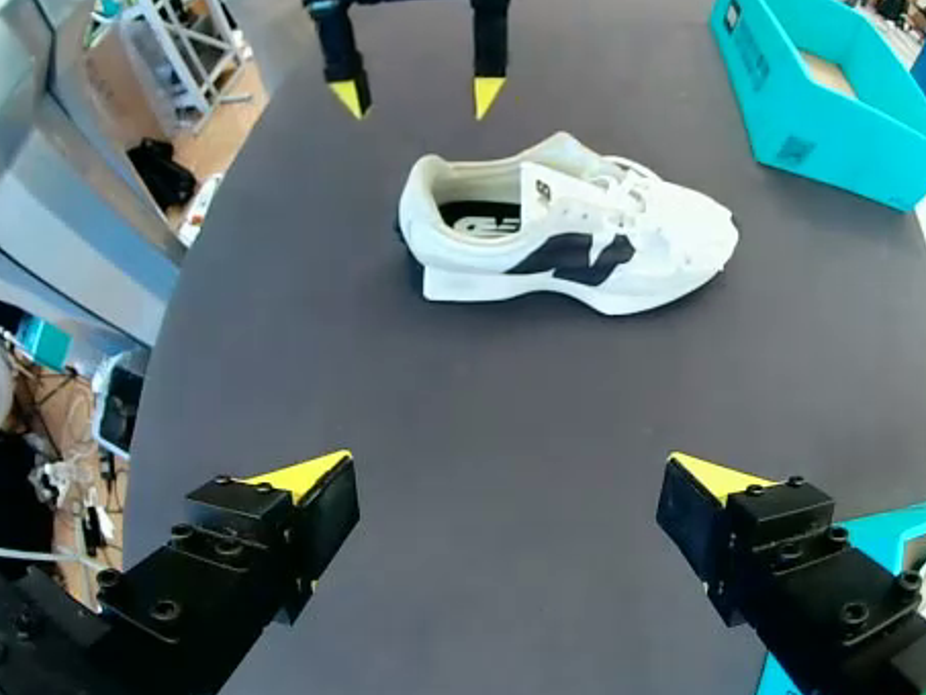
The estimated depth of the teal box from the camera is 32.1 cm.
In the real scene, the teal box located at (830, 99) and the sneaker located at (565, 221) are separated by 34.0 cm, point to point.
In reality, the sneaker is 12.7 cm wide.
